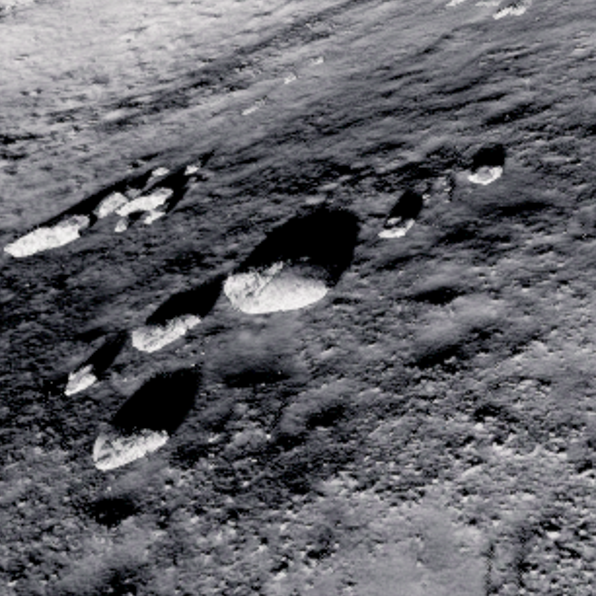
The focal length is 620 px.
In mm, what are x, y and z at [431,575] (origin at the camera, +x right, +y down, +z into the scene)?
(1067, 2079, 5196)

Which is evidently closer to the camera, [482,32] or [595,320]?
[595,320]

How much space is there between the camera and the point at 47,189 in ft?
68.1

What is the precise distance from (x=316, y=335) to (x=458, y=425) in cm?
258

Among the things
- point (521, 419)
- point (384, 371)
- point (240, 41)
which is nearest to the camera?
point (521, 419)

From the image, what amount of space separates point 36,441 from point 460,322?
18.7 feet

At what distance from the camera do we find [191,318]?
31.7 feet

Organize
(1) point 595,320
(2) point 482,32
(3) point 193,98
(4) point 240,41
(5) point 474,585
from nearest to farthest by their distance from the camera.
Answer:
(5) point 474,585
(1) point 595,320
(2) point 482,32
(3) point 193,98
(4) point 240,41

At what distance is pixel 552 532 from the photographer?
498cm

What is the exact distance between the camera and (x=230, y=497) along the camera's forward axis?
22.1ft

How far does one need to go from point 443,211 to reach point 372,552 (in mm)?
5180

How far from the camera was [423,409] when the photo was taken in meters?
6.40

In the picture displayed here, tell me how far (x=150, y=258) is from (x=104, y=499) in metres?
5.89

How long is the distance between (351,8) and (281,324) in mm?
18721

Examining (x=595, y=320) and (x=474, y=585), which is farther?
(x=595, y=320)

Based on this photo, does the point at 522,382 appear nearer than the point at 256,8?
Yes

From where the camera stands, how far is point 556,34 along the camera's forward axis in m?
12.3

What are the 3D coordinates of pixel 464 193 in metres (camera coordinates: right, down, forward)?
(2.60, -1.61, 9.35)

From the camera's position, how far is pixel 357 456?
6.35m

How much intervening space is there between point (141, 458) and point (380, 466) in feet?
9.94

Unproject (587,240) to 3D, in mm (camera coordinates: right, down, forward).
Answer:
(3529, -672, 7194)

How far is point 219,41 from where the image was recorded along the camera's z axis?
2844 centimetres

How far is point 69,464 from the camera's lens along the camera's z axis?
8.40 metres
